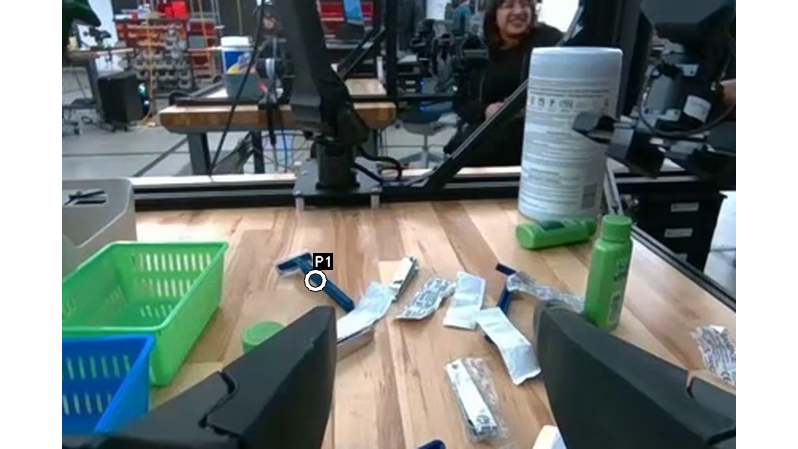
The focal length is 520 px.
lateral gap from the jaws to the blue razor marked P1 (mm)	91 to the left
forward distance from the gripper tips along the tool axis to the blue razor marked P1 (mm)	370
